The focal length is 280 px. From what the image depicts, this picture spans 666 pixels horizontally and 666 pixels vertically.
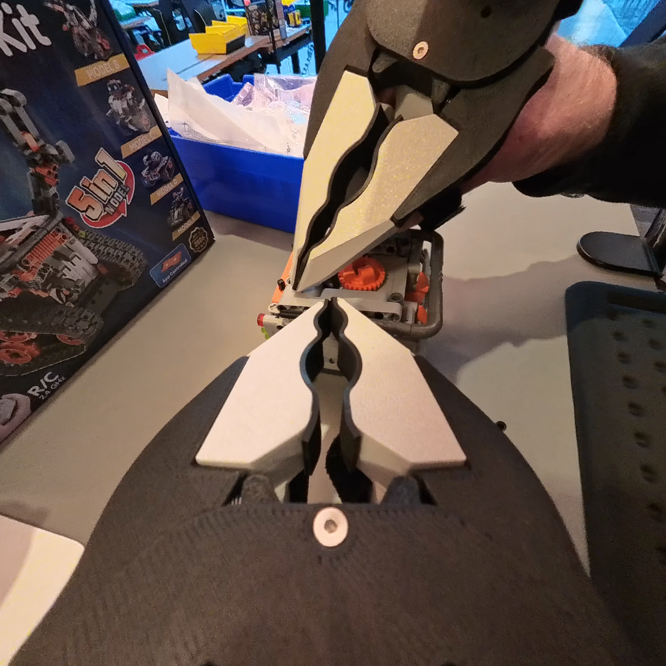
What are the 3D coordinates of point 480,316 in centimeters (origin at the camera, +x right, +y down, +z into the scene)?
(14.4, -1.6, 27.2)

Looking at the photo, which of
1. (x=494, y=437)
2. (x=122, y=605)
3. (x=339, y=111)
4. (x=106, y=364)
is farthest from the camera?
(x=106, y=364)

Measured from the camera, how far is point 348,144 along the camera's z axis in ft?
0.427

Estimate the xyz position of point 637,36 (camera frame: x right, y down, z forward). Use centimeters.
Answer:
(145.1, -141.1, 133.2)

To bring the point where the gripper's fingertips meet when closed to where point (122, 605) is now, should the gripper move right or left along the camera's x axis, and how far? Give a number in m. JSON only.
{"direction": "left", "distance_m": 0.031}

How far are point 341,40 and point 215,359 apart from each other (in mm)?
239

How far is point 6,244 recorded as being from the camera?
19.3cm

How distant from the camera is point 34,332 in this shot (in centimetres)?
22.5

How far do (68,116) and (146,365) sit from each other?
0.197 meters

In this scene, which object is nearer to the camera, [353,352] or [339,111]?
[353,352]

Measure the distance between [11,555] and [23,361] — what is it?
0.445 ft

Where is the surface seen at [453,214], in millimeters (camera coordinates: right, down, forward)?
(63, -62, 147)

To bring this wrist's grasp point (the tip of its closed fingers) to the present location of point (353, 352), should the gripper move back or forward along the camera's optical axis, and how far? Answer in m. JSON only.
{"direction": "back", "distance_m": 0.053}

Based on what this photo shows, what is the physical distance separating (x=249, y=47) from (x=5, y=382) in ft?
9.061

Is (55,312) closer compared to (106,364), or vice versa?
(55,312)

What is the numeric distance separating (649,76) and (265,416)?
241 millimetres

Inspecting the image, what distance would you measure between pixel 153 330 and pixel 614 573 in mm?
392

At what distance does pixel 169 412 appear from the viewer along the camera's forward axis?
0.781 feet

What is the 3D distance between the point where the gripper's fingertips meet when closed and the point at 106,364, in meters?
0.252

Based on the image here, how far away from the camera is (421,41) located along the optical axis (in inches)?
4.28

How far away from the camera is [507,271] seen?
0.994 ft

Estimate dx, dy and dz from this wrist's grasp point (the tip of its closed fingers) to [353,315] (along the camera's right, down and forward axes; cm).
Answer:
(0.9, 0.8, -3.4)

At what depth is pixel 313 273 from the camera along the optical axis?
0.492 feet

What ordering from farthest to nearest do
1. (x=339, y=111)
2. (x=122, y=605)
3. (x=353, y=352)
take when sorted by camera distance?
(x=339, y=111)
(x=353, y=352)
(x=122, y=605)

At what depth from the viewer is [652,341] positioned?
0.732ft

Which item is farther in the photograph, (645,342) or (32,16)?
(645,342)

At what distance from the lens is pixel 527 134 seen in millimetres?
138
